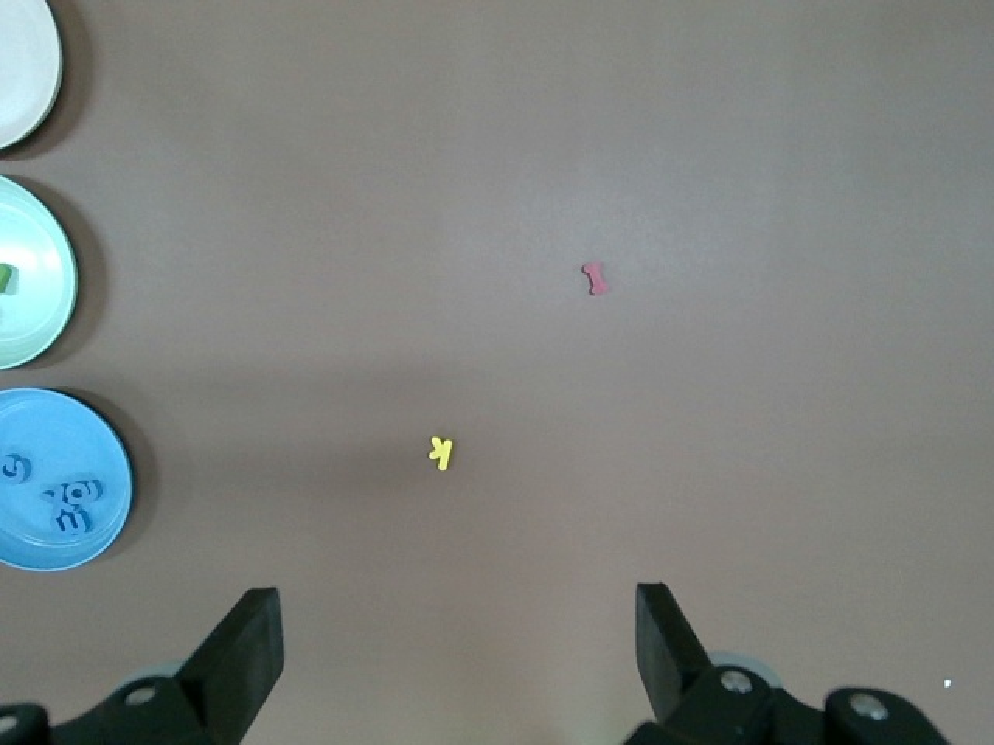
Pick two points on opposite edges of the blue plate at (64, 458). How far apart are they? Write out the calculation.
True size ~ 18.8 cm
Opposite edges: (66, 396), (66, 568)
Size in pixels = 568 - 396 = 172 px
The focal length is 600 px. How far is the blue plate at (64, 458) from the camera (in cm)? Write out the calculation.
Depth = focal length * true size / size in pixels = 600 * 18.8 / 172 = 65.6 cm
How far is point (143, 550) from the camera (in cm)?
66.4
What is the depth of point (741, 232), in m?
0.604
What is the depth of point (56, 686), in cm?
69.2
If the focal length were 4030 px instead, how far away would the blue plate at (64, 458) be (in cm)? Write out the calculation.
Depth = focal length * true size / size in pixels = 4030 * 18.8 / 172 = 440.5 cm
